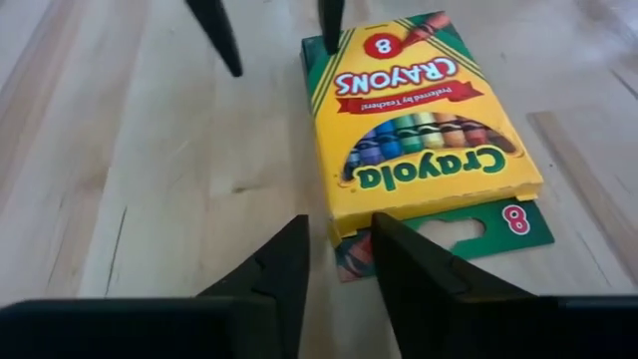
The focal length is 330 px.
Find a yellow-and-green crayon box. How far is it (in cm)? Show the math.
Location: (424, 155)
Opposite edges: (318, 142), (497, 100)
Span in pixels = sqrt((497 - 318)**2 + (142 - 100)**2) = 184 px
True span ~ 6.1 cm
Distance = focal length * true span / span in pixels = 330 * 6.1 / 184 = 10.9 cm
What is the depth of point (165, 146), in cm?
13.5
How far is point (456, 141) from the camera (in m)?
0.101
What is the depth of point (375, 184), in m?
0.098
